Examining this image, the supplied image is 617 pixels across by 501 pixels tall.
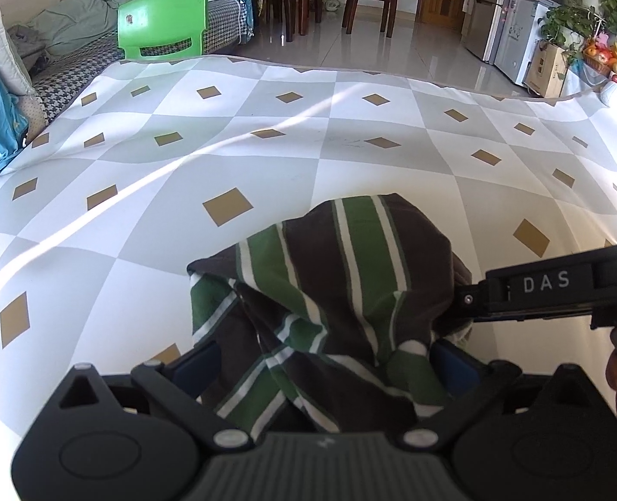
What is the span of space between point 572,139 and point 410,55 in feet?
5.948

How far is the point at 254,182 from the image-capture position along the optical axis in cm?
35.3

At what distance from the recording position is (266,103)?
573 millimetres

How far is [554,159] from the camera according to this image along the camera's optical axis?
46.0cm

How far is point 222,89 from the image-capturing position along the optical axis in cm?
60.7

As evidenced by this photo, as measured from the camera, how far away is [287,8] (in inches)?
67.13

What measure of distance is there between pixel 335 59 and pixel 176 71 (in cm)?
134.0

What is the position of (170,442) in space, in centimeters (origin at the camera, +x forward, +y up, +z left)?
(5.3, -3.9, 2.9)

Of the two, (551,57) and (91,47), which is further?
(551,57)

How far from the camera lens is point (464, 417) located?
0.061 meters

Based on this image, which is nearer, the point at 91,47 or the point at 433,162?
the point at 433,162

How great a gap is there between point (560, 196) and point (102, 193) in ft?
2.094

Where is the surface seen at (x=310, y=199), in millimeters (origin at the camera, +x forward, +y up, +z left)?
(334, 53, -2)

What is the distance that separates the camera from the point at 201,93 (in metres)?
0.589

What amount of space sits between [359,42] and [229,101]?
2.009 metres

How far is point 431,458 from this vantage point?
1.90 inches

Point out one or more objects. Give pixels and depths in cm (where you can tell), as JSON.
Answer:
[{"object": "checked tablecloth", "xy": [275, 143], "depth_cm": 41.8}, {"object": "sofa", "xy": [73, 58]}, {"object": "green chair", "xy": [163, 19], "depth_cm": 63.7}]

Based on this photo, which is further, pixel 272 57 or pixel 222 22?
pixel 272 57
